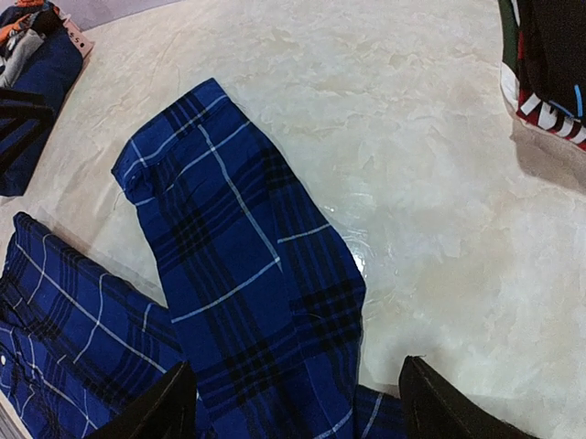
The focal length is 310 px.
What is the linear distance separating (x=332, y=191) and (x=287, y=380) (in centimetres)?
13.8

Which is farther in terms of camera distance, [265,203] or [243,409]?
[265,203]

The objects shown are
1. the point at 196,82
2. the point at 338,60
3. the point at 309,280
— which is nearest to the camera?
the point at 309,280

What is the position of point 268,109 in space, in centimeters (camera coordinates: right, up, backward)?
(-2.4, 10.0, -27.3)

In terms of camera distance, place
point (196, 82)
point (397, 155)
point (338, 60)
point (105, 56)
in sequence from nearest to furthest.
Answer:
point (397, 155) → point (338, 60) → point (196, 82) → point (105, 56)

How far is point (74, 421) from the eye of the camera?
0.216m

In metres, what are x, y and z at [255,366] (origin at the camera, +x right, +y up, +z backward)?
(-0.025, -0.097, -0.189)

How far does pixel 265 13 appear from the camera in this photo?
1.065 feet

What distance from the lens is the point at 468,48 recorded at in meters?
0.240

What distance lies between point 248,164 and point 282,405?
0.592 feet

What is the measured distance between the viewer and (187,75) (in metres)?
0.322

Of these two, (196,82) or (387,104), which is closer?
(387,104)

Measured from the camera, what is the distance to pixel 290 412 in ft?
0.527

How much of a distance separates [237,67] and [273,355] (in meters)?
0.279

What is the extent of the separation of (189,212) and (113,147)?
0.529 ft

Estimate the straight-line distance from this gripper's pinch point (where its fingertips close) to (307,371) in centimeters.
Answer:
9.1

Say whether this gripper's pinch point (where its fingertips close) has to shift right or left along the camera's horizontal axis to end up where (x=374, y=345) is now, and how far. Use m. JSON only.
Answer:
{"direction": "right", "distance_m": 0.052}

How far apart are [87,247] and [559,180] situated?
1.487ft

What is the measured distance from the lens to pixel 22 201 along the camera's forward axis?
1.195 ft

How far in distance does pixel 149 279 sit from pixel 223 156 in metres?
0.127

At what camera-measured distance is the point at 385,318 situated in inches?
7.75

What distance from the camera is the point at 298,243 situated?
218mm

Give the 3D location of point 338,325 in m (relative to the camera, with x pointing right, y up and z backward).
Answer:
(0.028, -0.068, -0.190)

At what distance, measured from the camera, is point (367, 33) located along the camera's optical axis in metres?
0.274

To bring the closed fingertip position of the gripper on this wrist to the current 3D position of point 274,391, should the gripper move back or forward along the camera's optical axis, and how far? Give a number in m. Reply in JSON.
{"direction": "forward", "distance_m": 0.080}

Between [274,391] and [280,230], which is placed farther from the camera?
[280,230]

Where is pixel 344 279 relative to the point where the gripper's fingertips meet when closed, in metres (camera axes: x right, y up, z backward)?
(0.032, 0.012, -0.110)
